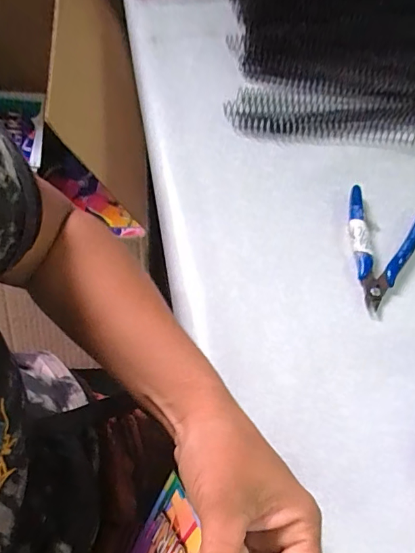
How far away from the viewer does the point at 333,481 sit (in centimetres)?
30.7

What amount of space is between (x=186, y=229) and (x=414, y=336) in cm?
21.6

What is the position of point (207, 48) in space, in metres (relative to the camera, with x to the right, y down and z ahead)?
(-0.004, -0.216, 0.561)

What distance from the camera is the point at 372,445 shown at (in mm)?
322

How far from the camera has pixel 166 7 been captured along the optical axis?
600 mm

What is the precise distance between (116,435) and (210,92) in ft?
1.17

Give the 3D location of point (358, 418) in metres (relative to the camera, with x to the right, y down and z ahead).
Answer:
(0.116, 0.114, 0.336)

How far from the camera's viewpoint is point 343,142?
0.50 m

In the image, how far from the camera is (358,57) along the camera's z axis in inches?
21.21

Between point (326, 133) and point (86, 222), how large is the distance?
267mm

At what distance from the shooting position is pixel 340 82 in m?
0.53

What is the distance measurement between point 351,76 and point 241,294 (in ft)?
0.89

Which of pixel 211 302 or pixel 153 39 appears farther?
pixel 153 39

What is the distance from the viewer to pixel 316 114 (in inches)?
19.83

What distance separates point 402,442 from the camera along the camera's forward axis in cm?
32.5

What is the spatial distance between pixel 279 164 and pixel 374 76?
0.456ft

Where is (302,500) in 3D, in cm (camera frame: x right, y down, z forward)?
(4.8, 11.5, 20.6)

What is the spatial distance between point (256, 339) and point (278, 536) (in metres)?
0.19

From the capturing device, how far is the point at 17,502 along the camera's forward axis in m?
0.26
